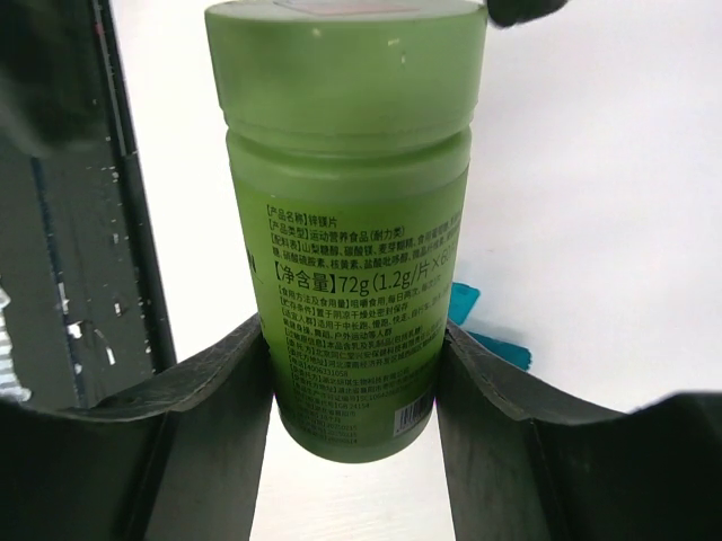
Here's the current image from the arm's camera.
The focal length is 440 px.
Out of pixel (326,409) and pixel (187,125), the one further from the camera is pixel (187,125).
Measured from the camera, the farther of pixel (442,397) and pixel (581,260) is pixel (581,260).
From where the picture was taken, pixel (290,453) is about 34.8 cm away.
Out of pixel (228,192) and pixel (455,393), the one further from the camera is pixel (228,192).
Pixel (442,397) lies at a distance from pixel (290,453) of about 26.3 cm.
